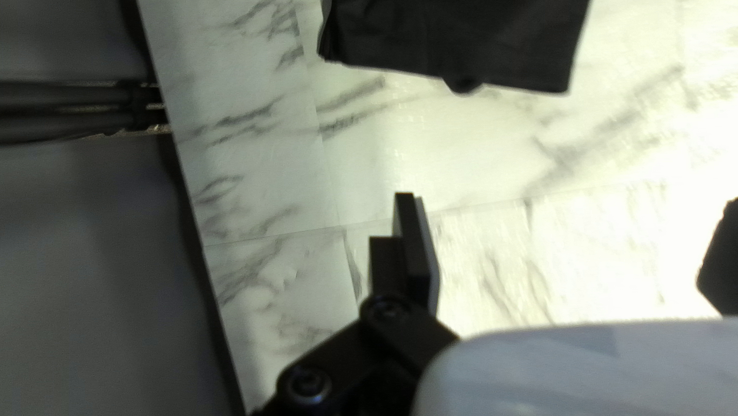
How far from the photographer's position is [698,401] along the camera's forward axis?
0.218 feet

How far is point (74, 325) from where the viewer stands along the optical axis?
39.5cm

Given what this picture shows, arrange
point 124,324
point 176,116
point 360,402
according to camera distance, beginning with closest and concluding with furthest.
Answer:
point 360,402 → point 124,324 → point 176,116

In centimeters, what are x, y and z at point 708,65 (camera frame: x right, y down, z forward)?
(26.8, -11.3, 41.3)

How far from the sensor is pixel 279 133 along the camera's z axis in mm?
494

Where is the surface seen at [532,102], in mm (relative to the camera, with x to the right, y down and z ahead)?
(141, -91, 445)

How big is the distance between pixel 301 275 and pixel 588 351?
463 mm

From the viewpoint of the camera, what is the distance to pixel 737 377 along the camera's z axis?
70mm

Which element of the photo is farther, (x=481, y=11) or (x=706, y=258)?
(x=481, y=11)

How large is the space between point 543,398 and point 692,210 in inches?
17.64

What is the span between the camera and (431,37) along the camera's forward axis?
42.6 centimetres

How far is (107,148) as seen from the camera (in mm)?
463

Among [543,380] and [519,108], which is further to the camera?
[519,108]

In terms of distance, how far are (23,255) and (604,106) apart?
473 mm

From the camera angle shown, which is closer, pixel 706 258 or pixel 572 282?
pixel 706 258

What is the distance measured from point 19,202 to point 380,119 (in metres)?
0.300

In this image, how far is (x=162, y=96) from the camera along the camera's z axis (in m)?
0.507

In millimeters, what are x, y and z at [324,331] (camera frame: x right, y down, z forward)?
(-47, 130, 532)

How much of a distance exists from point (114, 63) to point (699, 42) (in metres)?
0.506

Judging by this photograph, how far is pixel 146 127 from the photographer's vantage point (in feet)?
1.679

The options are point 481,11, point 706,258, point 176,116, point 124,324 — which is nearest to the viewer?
point 706,258

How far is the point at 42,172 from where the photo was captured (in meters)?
0.391

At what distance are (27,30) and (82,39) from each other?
5.4 cm
